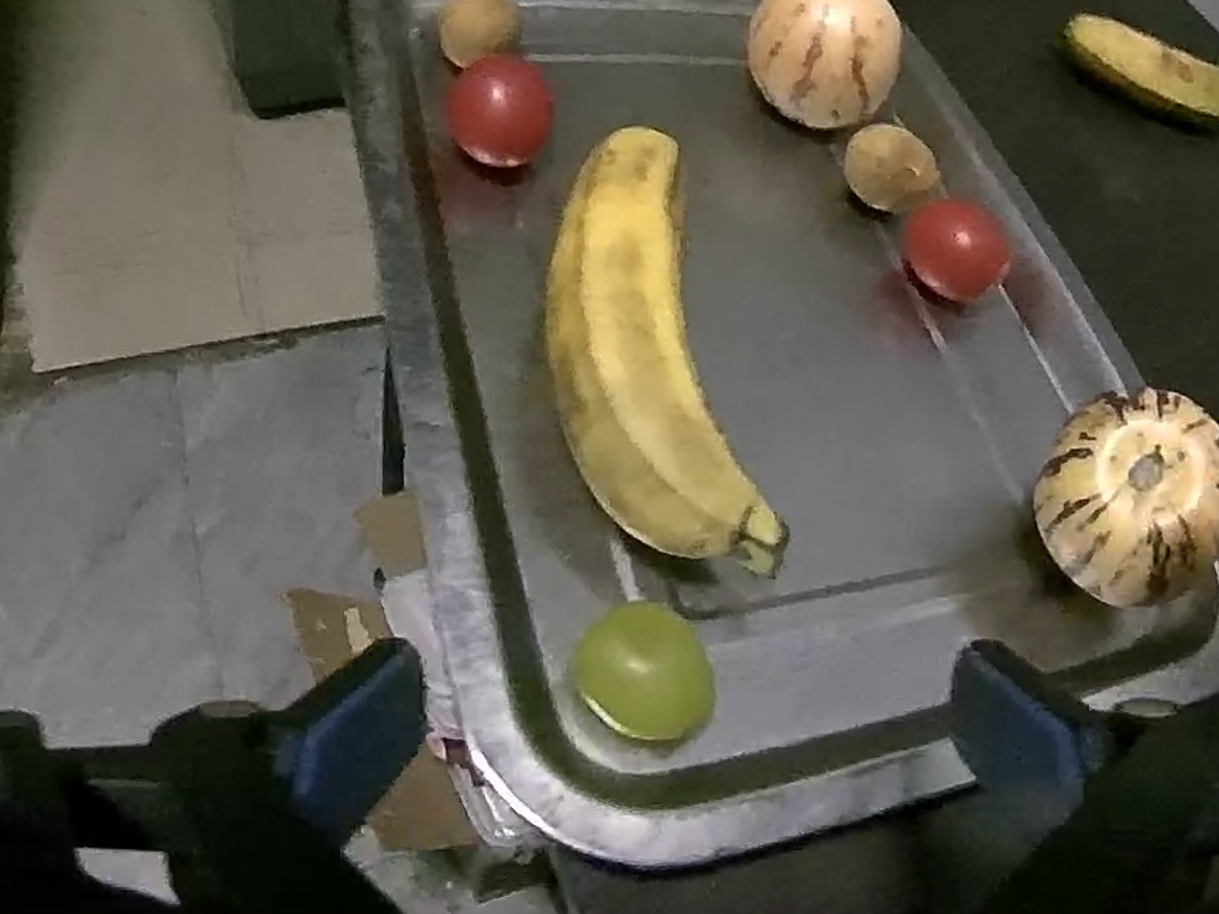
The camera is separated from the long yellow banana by 23 centimeters.
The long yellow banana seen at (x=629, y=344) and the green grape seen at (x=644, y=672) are 7 centimeters apart.
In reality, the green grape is 3 centimeters wide.
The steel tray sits 24 centimeters from the camera.
